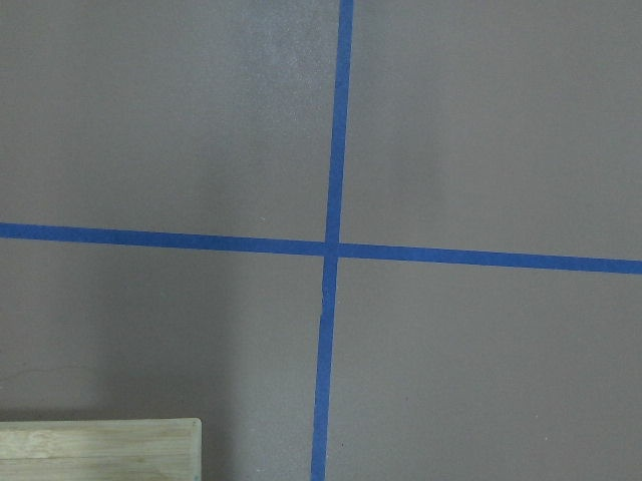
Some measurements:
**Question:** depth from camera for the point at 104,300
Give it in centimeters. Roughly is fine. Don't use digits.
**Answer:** Thirty-two centimetres.

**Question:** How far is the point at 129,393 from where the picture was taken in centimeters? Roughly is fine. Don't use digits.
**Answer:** Thirty-two centimetres.

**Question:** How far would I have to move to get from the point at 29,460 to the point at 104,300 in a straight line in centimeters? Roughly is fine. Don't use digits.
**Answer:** Eleven centimetres.

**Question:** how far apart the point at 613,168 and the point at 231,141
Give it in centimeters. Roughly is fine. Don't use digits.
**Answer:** Twenty-nine centimetres.

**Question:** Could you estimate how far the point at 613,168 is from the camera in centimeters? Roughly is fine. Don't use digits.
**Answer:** Thirty-five centimetres.

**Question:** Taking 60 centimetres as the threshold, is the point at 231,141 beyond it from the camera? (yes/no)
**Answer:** No.

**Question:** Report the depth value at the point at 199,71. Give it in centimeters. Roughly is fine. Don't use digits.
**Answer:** Thirty-three centimetres.

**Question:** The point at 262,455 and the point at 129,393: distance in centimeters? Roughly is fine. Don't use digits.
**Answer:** Ten centimetres.

